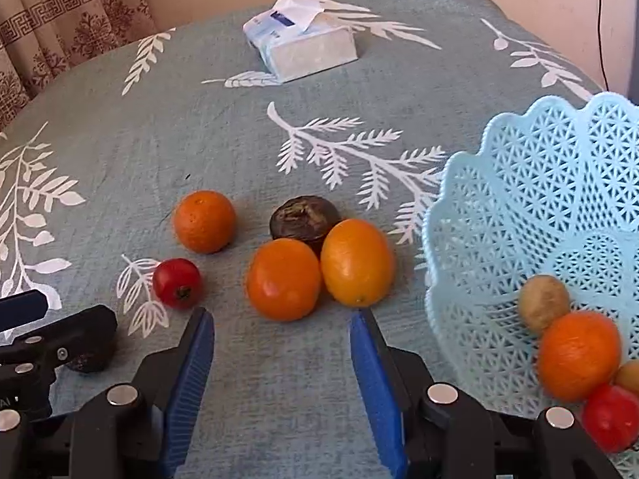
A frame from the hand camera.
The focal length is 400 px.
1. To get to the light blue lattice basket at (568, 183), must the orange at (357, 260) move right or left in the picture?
right
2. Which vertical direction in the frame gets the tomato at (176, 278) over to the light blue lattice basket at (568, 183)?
up
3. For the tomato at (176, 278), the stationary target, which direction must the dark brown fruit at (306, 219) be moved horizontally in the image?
left
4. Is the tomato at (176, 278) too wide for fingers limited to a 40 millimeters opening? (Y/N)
N.
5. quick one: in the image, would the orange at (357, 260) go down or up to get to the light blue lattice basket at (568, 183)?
up
